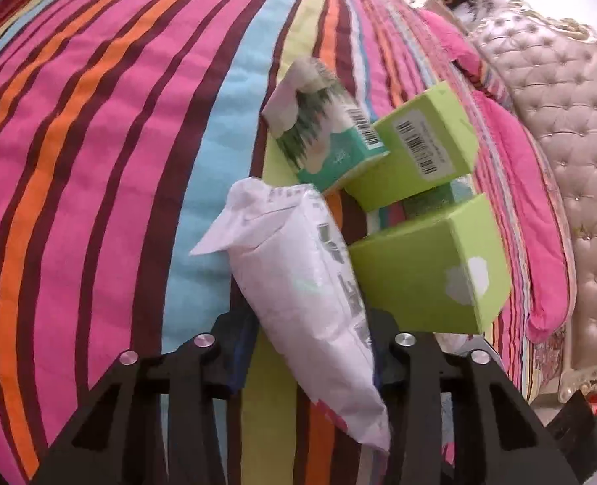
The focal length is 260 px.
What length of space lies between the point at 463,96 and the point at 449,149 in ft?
1.952

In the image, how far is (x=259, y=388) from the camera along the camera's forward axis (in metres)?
0.110

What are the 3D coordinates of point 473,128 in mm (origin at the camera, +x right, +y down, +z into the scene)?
(111, -71, 124)

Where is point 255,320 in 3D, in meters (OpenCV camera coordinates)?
(-0.017, 0.031, 0.100)

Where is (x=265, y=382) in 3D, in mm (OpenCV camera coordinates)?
(-17, 69, 112)

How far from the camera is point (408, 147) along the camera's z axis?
12.0 centimetres

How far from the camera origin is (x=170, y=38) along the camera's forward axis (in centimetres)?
12.8

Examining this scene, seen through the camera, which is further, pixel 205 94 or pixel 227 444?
pixel 205 94

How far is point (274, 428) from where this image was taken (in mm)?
107

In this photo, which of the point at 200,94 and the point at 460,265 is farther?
the point at 200,94

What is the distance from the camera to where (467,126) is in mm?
117

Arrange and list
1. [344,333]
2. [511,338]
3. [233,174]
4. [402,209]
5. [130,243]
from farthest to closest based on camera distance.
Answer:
[511,338] → [402,209] → [233,174] → [130,243] → [344,333]

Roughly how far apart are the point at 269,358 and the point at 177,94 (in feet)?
0.514

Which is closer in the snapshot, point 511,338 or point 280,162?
point 280,162

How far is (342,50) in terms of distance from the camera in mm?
222

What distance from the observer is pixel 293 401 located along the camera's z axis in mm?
116

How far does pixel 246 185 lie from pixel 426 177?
93 mm

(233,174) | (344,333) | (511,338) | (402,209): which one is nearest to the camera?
(344,333)

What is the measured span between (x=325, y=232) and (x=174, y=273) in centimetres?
6.9

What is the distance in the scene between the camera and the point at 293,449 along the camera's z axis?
10.7 cm

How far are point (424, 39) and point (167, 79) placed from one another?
30.31 inches

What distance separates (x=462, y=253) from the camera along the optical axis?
86mm

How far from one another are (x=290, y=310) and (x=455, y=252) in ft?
0.217
